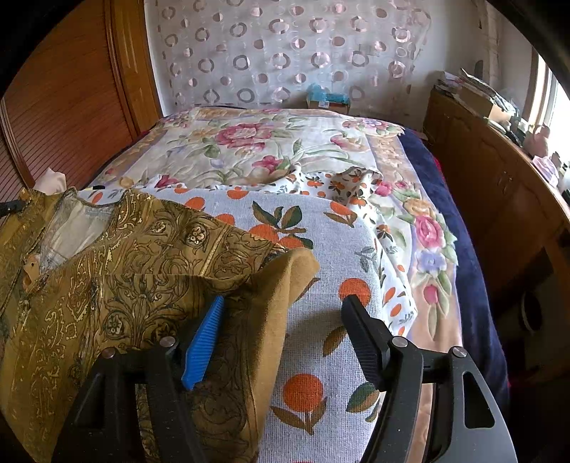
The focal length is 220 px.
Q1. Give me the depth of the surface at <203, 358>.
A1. about 3.1 inches

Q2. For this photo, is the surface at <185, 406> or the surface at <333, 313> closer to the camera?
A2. the surface at <185, 406>

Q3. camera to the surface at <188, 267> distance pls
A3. about 5.3 inches

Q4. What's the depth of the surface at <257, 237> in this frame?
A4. about 5.9 inches

